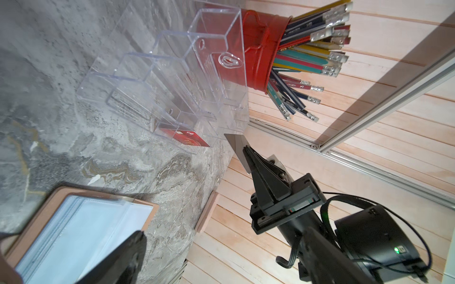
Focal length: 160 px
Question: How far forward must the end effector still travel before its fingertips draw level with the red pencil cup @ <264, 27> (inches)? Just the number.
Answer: 6.5

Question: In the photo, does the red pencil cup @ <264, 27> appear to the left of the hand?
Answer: Nope.

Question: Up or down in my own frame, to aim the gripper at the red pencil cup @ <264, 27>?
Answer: up

